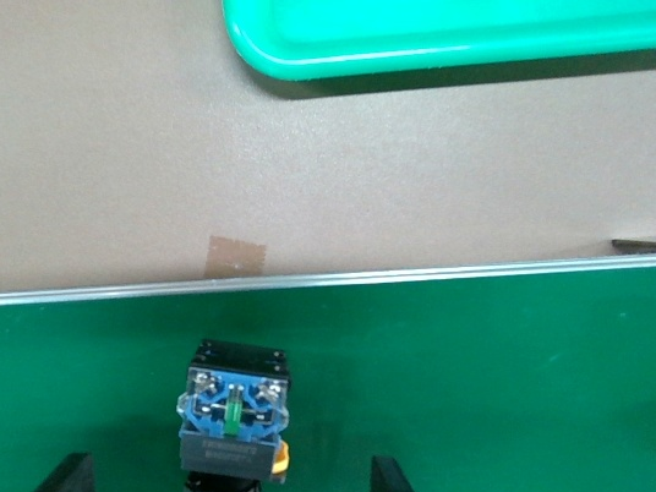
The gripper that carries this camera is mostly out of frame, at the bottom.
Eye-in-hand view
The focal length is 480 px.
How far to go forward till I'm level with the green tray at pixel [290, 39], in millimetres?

Only counting the approach direction, the green tray at pixel [290, 39] is forward of the fingertip plane by 77 mm.

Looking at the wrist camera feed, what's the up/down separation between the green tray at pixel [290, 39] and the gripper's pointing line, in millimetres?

The TCP, moving up or down in the tool frame to center on the green tray at pixel [290, 39], needs to go 172 mm up.

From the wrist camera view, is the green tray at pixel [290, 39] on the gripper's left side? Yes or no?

No.

